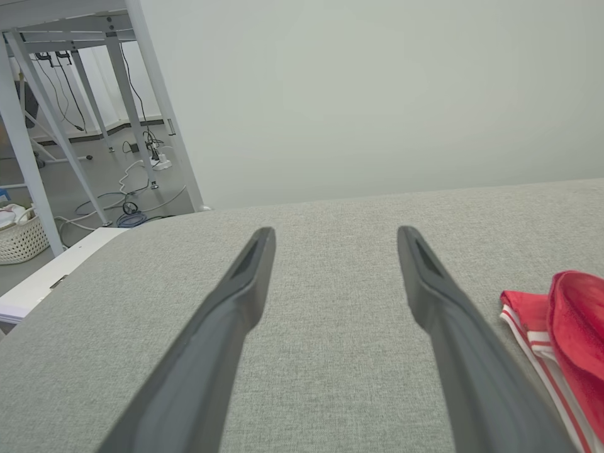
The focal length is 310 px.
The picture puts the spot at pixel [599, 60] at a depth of 519 mm.
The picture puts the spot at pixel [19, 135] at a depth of 888 mm.
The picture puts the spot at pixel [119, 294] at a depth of 342 mm.
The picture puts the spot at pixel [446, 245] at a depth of 316 mm.
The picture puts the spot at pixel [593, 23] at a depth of 488 mm.
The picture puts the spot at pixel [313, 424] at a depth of 198 mm.
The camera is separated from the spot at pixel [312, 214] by 427 mm.
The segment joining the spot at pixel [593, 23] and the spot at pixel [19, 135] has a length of 1410 mm.
